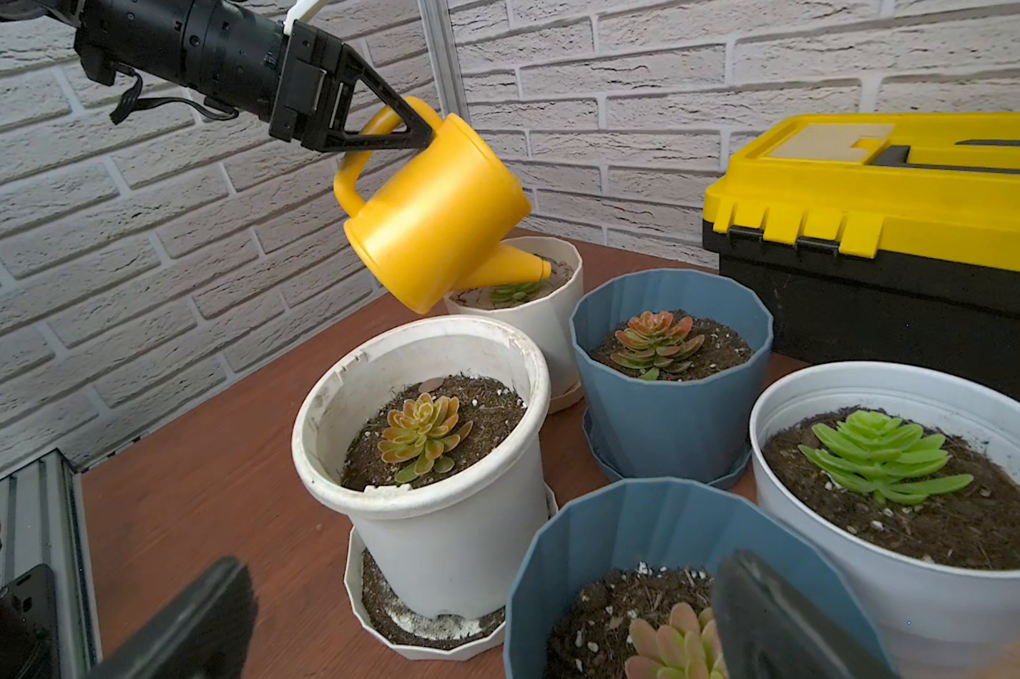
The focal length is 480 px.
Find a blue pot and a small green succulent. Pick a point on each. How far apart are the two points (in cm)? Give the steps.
Blue pot: at (675, 428), depth ≈ 31.7 cm
Small green succulent: at (885, 452), depth ≈ 24.0 cm
Gap in the image plane ≈ 7.5 cm
Depth gap = 31.7 - 24.0 = 7.7 cm
Total distance = sqrt(gap in the image plane^2 + depth gap^2) = sqrt(7.5^2 + 7.7^2) = 10.7 cm
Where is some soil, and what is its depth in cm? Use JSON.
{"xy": [980, 526], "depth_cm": 22.4}
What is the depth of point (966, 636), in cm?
19.8
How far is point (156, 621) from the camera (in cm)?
7.2
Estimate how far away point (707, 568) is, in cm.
24.3
